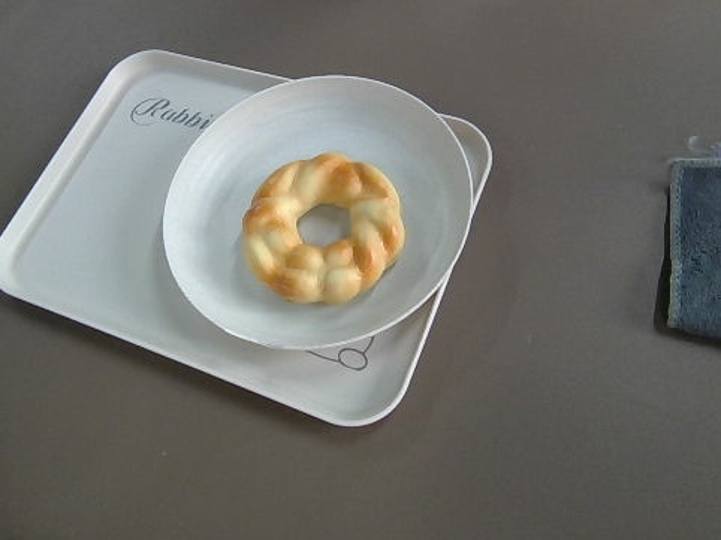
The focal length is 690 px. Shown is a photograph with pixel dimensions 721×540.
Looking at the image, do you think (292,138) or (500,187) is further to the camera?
(292,138)

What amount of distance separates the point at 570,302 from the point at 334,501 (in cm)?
17.9

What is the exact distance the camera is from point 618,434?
1.255ft

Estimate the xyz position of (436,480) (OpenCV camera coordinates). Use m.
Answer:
(0.041, 0.115, 0.384)

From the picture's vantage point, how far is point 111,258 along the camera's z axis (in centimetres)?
47.2

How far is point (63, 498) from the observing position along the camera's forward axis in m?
0.406

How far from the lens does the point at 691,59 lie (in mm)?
480

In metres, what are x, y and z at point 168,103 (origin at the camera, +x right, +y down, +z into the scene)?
(-0.149, -0.128, 0.525)

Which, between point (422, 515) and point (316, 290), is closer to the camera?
point (422, 515)

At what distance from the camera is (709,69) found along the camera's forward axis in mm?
474

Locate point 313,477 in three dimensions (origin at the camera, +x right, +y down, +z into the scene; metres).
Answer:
(-0.027, 0.117, 0.393)

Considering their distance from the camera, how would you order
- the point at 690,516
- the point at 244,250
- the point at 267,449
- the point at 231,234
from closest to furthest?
1. the point at 690,516
2. the point at 267,449
3. the point at 244,250
4. the point at 231,234

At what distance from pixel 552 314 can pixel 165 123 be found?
313 millimetres

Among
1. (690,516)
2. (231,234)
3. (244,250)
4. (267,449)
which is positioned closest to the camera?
(690,516)

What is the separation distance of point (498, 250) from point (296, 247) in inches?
4.97

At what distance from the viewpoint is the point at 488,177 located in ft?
1.512

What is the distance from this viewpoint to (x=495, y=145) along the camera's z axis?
1.544 feet

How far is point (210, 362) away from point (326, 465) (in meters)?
0.097

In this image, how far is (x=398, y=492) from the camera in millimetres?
383

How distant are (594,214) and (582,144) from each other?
53mm

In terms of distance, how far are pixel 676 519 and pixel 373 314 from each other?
0.191 meters

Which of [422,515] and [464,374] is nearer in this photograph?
[422,515]

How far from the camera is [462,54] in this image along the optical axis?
507 millimetres
